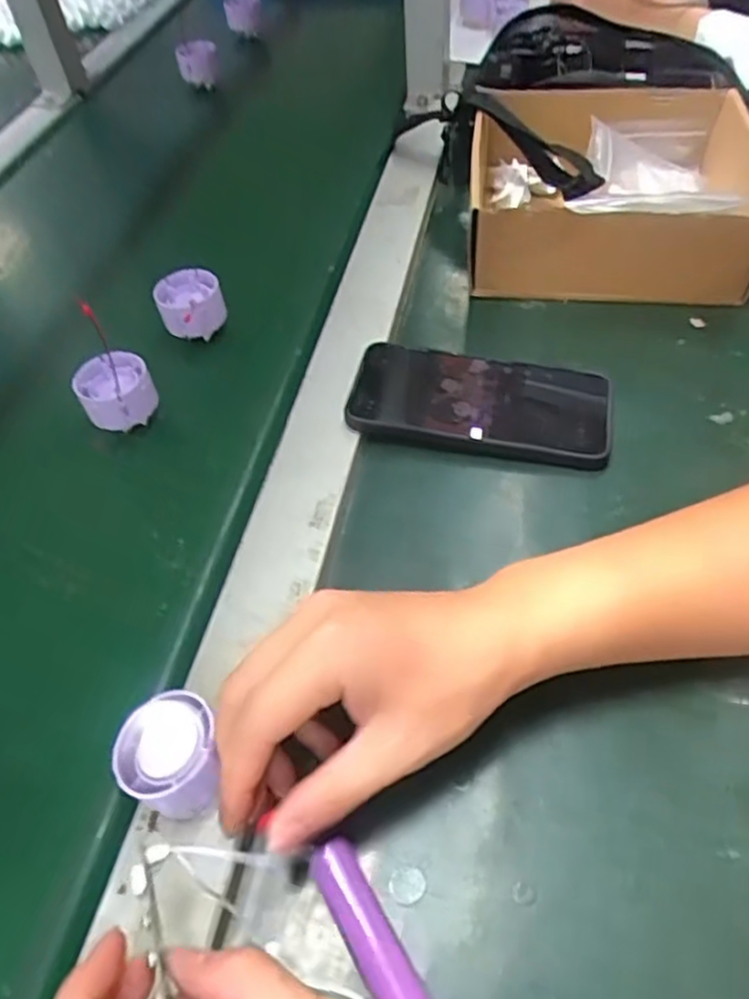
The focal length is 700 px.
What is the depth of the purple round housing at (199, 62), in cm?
79.2
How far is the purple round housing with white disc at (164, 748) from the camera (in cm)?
30.6
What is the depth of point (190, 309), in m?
0.499
